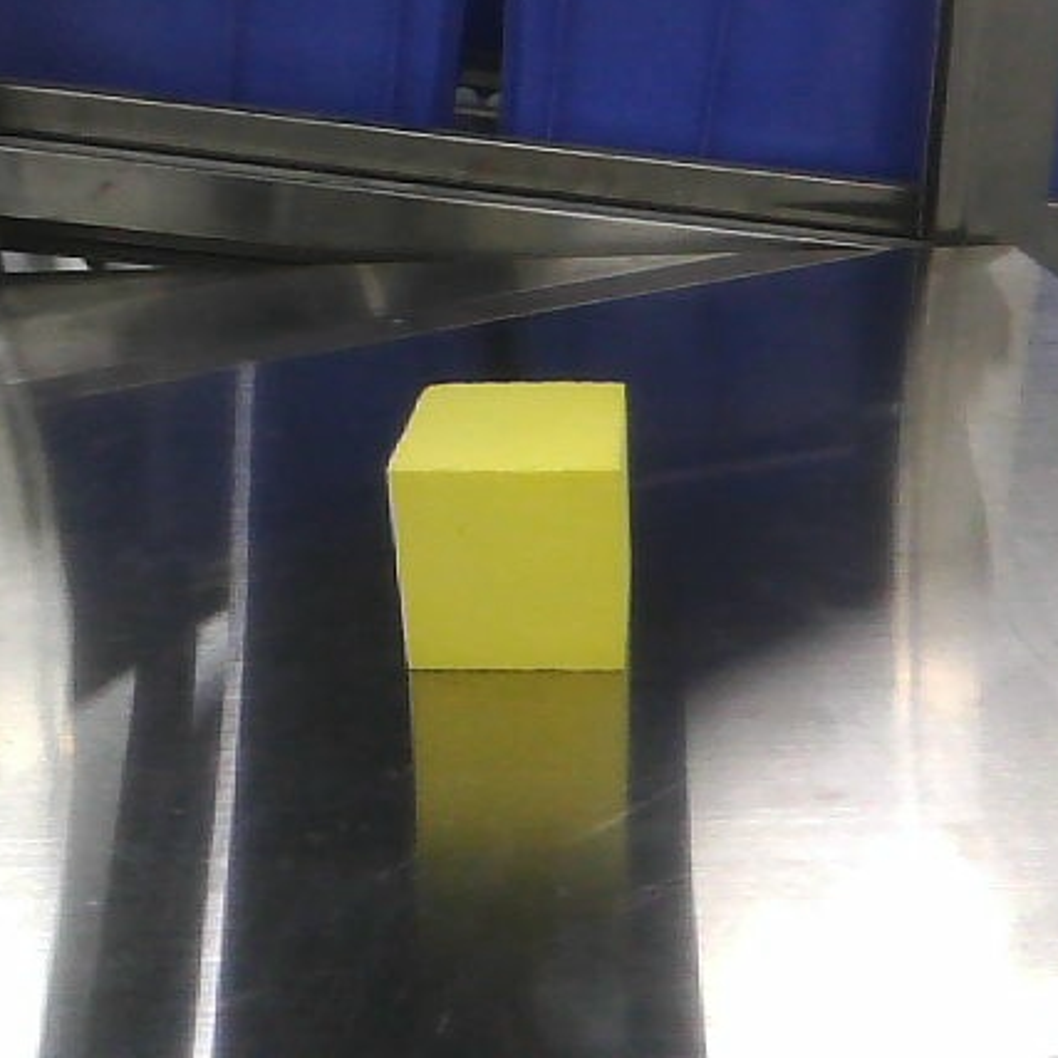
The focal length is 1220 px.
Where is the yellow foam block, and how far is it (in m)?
(511, 504), 0.309 m
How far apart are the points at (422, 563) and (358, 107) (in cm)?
54.7
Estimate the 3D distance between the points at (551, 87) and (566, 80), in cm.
1.1
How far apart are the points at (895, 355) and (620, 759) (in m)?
0.553
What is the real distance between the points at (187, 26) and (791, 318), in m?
0.433
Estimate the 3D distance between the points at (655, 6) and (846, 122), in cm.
14.2
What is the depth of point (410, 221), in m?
0.721
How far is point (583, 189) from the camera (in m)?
0.761
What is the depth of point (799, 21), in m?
0.761
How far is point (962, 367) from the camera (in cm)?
76.0
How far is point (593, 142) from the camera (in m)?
0.785
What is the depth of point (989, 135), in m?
0.711
